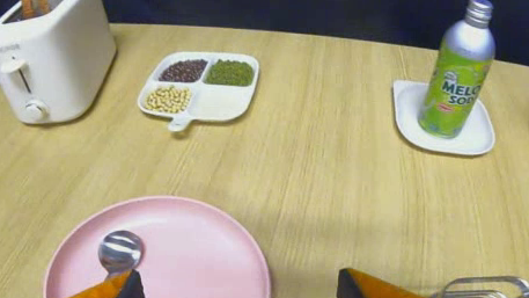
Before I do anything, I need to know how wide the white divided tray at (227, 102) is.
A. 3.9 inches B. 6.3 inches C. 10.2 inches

B. 6.3 inches

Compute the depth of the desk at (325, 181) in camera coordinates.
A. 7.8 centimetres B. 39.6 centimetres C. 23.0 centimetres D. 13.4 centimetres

B. 39.6 centimetres

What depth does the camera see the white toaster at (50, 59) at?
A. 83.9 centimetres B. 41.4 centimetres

B. 41.4 centimetres

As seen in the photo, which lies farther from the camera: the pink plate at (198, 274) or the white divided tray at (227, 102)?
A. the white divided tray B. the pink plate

A. the white divided tray

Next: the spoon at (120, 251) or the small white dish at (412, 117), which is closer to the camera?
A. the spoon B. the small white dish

A. the spoon

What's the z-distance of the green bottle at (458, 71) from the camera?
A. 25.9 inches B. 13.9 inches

B. 13.9 inches

